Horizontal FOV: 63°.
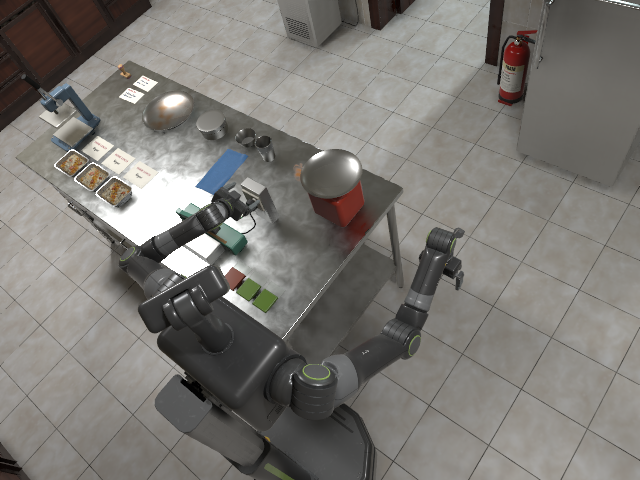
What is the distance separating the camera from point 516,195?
9.636ft

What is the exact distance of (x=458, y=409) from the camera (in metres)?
2.393

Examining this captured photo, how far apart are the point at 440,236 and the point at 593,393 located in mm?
1447

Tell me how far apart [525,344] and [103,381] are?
86.32 inches

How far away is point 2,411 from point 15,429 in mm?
152

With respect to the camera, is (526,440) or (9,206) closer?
(526,440)

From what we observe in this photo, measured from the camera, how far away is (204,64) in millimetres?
4122

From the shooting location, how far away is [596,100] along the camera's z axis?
8.036ft

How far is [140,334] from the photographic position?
292.7 cm

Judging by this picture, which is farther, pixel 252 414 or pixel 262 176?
pixel 262 176

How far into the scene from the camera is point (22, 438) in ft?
8.957

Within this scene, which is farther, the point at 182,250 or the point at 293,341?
the point at 293,341

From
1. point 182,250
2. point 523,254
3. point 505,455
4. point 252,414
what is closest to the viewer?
point 252,414

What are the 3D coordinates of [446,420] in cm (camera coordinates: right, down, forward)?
(57.7, 82.4, 237.8)

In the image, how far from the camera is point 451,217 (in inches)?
115.84

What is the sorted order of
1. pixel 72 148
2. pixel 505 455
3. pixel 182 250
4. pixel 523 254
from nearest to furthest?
pixel 182 250
pixel 505 455
pixel 72 148
pixel 523 254

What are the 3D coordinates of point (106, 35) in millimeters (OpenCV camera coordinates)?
(-1845, -1767, 4504)

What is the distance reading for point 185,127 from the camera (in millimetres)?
2507

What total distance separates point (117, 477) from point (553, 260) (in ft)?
7.971

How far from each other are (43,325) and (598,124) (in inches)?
127.12

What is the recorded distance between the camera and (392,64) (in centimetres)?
370.5

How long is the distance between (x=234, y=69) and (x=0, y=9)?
1.709 meters

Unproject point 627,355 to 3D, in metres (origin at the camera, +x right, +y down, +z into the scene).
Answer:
(1.402, 0.527, 2.376)
